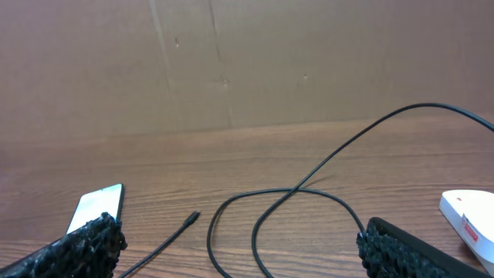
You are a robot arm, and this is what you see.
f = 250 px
the phone seen at (x=102, y=201) left/right of gripper: Left.
fingertip approach distance the phone seen at (x=102, y=201): 10.7 in.
